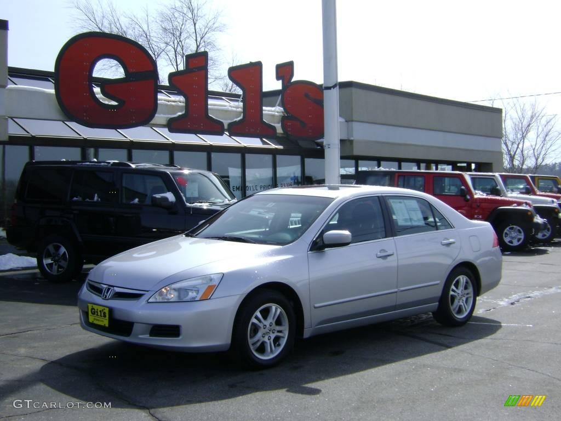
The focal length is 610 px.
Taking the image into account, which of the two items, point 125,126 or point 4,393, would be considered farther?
point 125,126

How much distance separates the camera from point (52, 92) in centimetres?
1482

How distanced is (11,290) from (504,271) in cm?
878

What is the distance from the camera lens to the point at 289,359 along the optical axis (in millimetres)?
5598

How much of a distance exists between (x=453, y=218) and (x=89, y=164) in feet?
20.5

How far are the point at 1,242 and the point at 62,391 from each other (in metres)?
10.6

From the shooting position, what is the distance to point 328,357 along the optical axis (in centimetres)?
568

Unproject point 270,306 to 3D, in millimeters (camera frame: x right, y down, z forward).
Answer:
(-82, 820, 5195)

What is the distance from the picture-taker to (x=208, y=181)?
10.4 m

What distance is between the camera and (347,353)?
584 centimetres

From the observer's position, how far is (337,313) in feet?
18.6

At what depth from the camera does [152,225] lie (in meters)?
9.64

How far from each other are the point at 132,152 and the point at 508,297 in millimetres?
10628

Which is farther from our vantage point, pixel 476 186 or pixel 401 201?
pixel 476 186

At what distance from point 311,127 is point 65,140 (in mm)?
8633

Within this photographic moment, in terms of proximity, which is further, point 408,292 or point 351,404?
point 408,292

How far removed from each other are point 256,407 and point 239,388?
412 mm

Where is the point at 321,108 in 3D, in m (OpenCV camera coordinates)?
(1.38, -3.46, 20.64)

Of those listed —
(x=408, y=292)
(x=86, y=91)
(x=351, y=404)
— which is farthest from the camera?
(x=86, y=91)

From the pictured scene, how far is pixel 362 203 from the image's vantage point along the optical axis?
6289 millimetres

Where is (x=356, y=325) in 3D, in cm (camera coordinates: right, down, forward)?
(74, 112, 593)

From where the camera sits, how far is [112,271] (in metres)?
5.30

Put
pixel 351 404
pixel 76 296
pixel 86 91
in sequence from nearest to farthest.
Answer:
pixel 351 404 → pixel 76 296 → pixel 86 91
